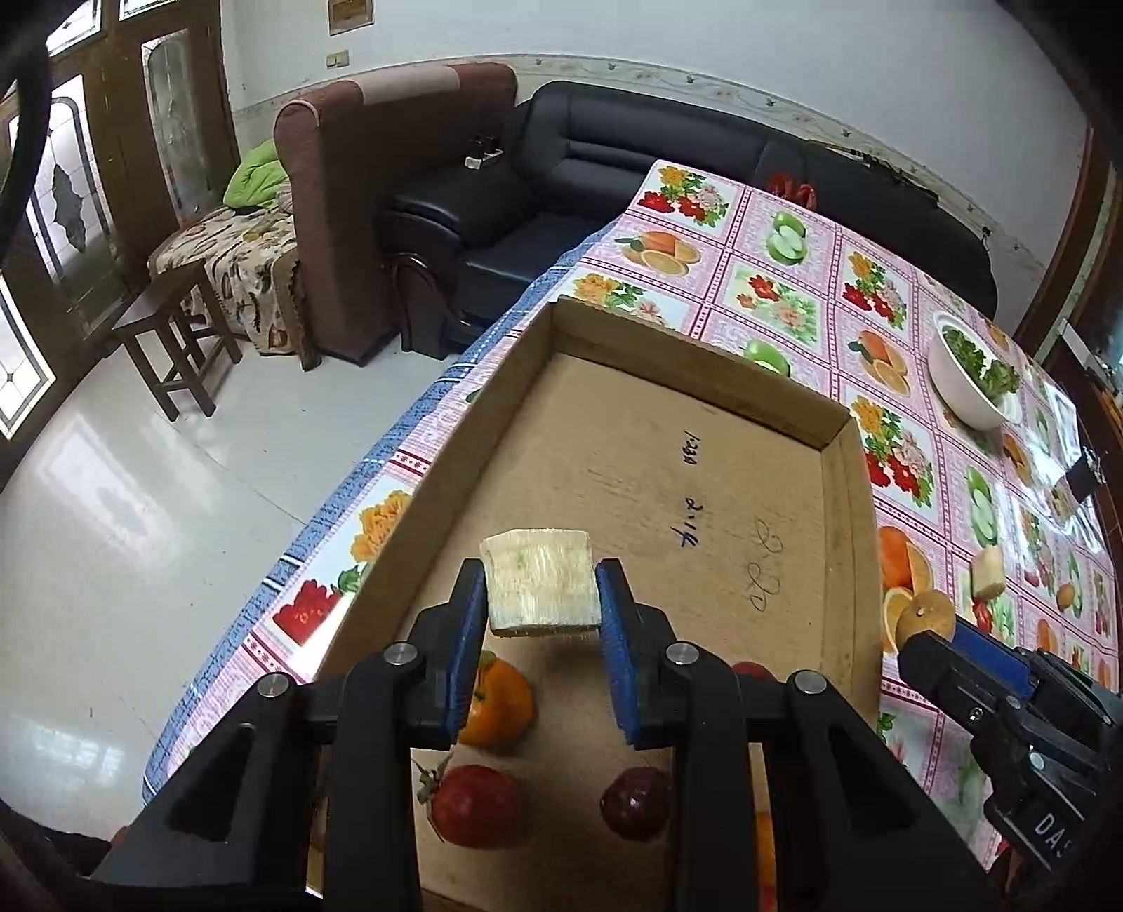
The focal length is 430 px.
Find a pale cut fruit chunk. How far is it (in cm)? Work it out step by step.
Location: (540, 571)
Edges: (487, 588), (593, 575)
Apparent span = sqrt((593 - 487)^2 + (588 - 575)^2) = 107 px
True span: about 2.8 cm
Distance = focal length * true span / apparent span = 430 * 2.8 / 107 = 11.3 cm
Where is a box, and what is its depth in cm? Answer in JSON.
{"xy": [703, 470], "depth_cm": 22.2}
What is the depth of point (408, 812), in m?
0.045
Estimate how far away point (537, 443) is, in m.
0.225
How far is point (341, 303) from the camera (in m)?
1.156
